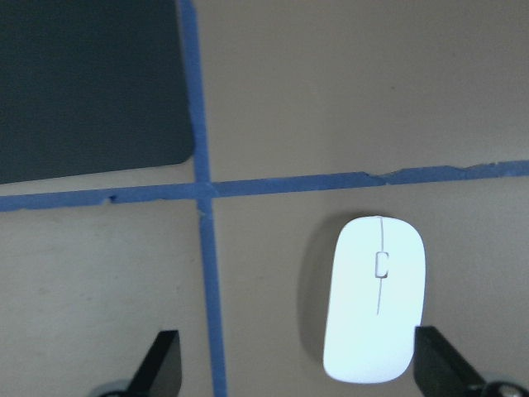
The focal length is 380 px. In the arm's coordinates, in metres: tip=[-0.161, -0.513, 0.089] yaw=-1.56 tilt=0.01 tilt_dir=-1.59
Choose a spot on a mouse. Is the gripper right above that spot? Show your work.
Mouse: at (378, 264)
Where the gripper would land: (283, 270)
Offset right in the image ≈ 0.057 m
Offset up in the image ≈ 0.007 m
Image right, in the arm's axes = (cos(yaw), sin(yaw)) = (cos(-1.56), sin(-1.56)) = (0.011, -1.000)
Image up, in the arm's axes = (-sin(yaw), cos(yaw)) = (1.000, 0.011)
Move = offset right * image right + offset up * image up = 0.057 * (0.011, -1.000) + 0.007 * (1.000, 0.011) = (0.008, -0.057) m
Goal = tip + move = (-0.161, -0.513) + (0.008, -0.057) = (-0.153, -0.570) m
Length of the move = sqrt(0.008^2 + (-0.057)^2) = 0.058 m
Lined up (within 0.02 m)? 0.058 >= 0.02, so no
